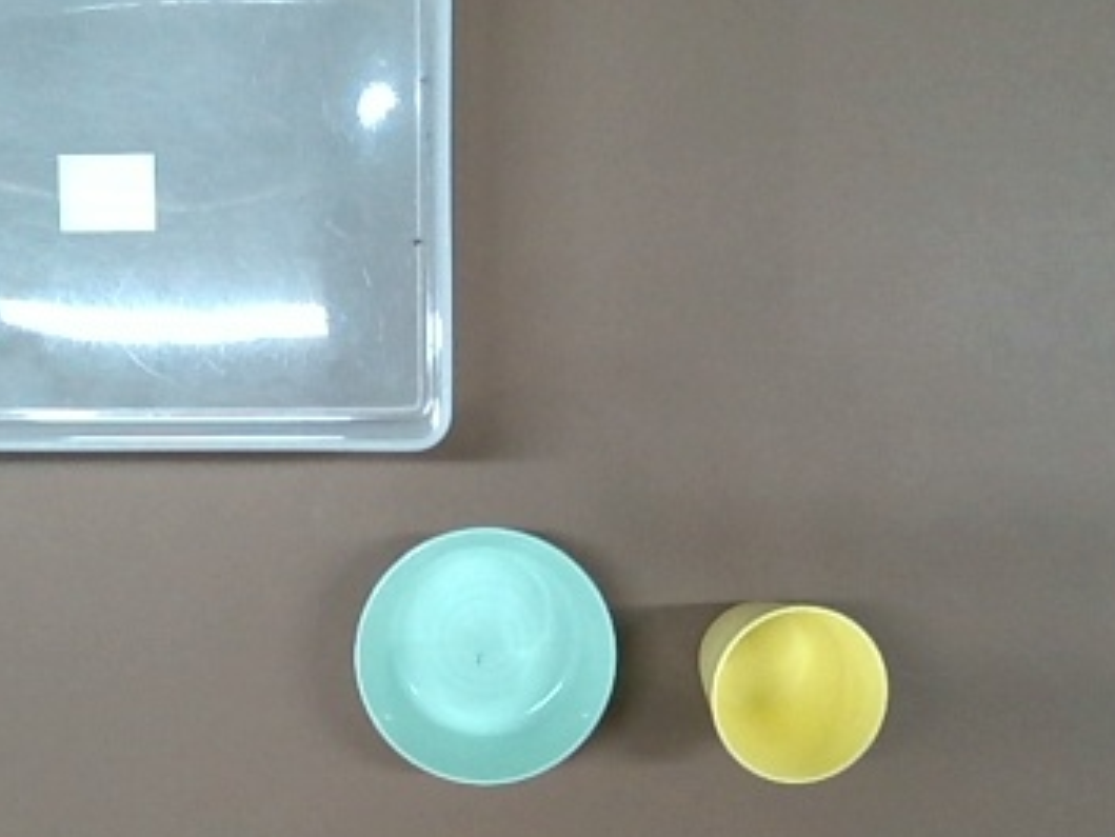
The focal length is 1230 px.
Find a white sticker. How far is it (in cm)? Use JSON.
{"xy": [105, 187], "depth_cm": 57.6}
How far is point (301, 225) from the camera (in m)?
0.579
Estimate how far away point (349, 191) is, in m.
0.577
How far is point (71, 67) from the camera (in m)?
0.569
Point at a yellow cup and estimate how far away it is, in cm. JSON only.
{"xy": [794, 674], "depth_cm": 58.6}
